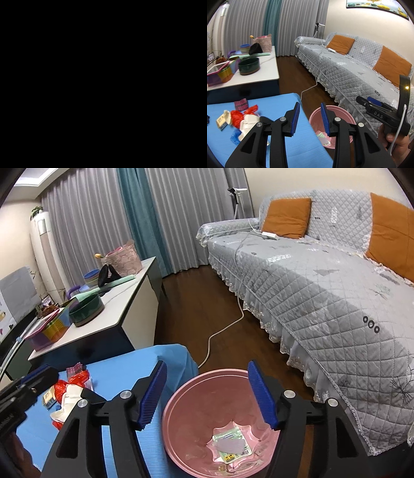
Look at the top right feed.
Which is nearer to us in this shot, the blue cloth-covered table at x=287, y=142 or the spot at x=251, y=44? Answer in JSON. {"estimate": "blue cloth-covered table at x=287, y=142"}
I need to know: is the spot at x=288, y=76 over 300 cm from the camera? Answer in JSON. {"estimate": false}
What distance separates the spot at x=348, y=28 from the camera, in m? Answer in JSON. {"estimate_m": 1.208}
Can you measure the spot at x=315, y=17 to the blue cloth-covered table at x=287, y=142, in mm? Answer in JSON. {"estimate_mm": 2585}
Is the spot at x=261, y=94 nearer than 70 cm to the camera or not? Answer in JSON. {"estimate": true}
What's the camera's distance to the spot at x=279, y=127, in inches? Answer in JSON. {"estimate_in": 2.4}
